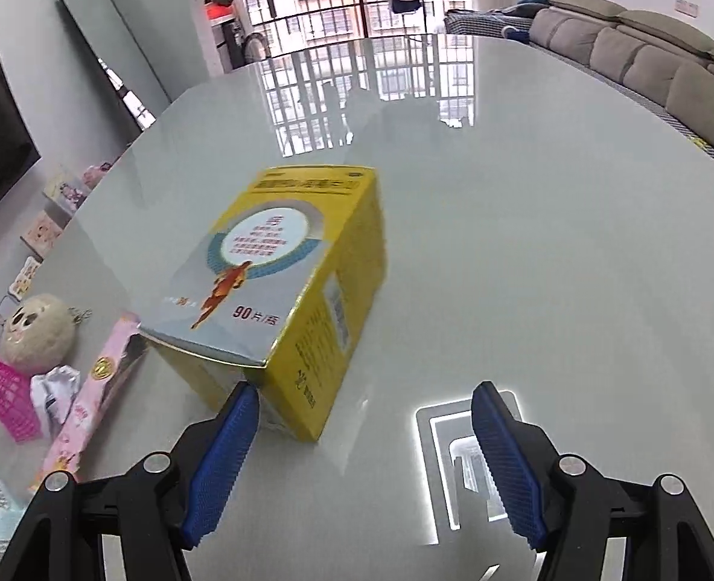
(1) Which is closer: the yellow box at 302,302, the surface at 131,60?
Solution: The yellow box at 302,302.
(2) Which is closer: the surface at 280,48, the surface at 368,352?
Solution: The surface at 368,352.
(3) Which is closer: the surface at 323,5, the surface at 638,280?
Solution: The surface at 638,280.
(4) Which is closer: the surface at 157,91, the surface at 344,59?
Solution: The surface at 344,59.
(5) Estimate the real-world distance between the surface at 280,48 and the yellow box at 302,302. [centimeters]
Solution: 398.6 centimetres.
